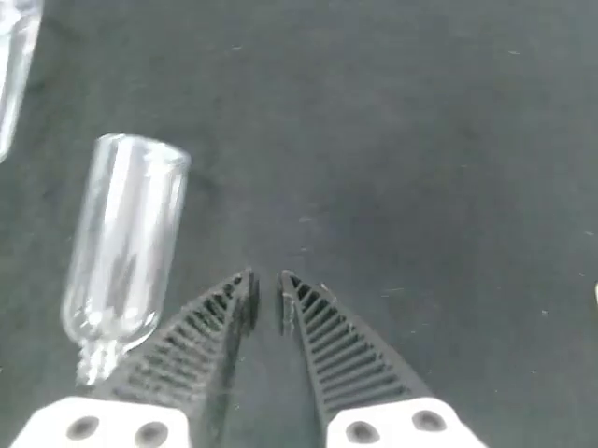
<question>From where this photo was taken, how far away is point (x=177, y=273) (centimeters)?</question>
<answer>21.4 centimetres</answer>
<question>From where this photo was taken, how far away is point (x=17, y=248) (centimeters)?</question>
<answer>20.6 centimetres</answer>
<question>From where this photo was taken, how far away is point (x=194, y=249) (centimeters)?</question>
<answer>21.6 centimetres</answer>
